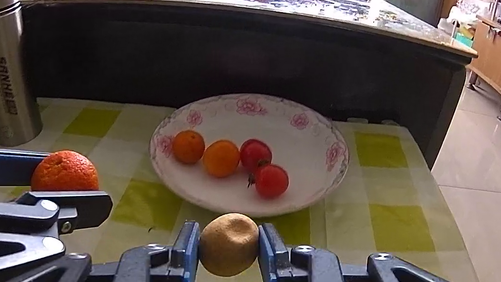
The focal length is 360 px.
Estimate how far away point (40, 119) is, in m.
0.400
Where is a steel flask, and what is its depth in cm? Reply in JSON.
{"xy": [1, 68], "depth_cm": 32.0}
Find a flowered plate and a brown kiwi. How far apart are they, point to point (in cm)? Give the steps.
Flowered plate: pixel (336, 150), depth ~ 33.2 cm
Brown kiwi: pixel (229, 244), depth ~ 13.1 cm
Gap in the image plane ~ 11.0 cm
Depth gap = 33.2 - 13.1 = 20.1 cm
Straight-line distance = sqrt(gap in the image plane**2 + depth gap**2) = sqrt(11.0**2 + 20.1**2) = 22.9 cm
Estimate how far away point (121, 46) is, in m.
0.406
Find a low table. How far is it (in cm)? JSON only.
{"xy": [382, 227], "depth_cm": 28.7}
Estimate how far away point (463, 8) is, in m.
1.709
